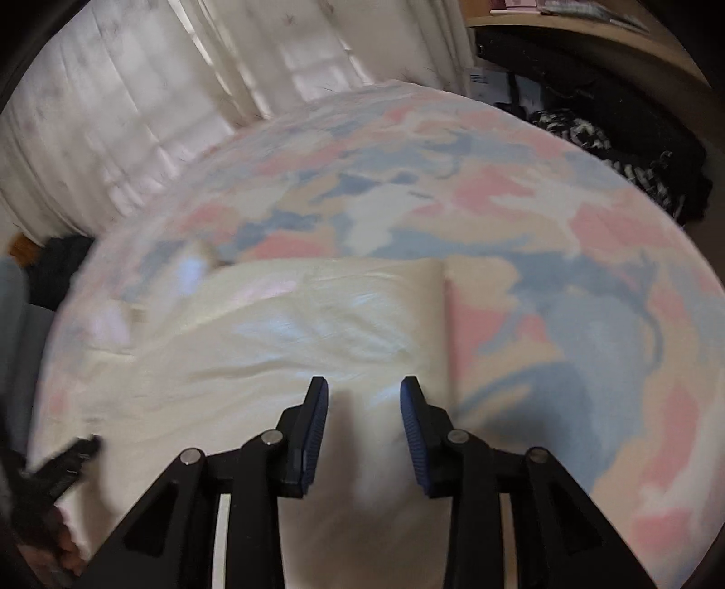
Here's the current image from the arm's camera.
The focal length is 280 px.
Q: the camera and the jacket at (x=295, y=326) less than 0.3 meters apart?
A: Yes.
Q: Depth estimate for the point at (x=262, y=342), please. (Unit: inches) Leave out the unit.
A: 6.8
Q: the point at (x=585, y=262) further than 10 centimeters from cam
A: Yes.
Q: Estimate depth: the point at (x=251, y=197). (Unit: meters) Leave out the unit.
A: 0.399
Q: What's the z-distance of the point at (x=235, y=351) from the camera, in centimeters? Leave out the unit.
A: 17.5
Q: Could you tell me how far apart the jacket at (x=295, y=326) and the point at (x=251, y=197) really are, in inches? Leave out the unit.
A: 12.9
